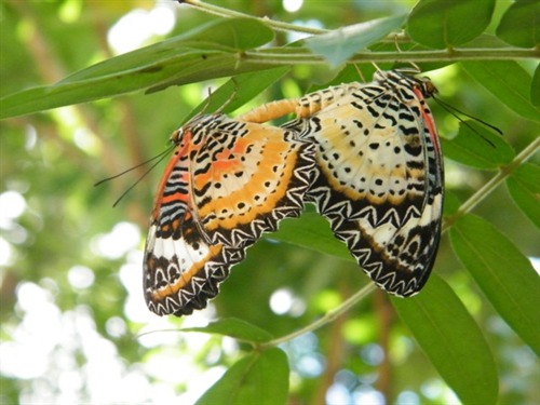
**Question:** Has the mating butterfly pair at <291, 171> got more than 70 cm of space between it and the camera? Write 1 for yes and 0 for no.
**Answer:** 0

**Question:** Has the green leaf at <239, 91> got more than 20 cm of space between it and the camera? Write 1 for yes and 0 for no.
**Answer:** 1

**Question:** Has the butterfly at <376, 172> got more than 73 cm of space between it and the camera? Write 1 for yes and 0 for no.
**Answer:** 0

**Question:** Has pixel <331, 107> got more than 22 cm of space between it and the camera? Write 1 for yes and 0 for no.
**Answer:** 1

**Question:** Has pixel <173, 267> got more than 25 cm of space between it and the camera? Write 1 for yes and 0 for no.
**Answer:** 1

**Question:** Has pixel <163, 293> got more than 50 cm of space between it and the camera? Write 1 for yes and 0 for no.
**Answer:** 0

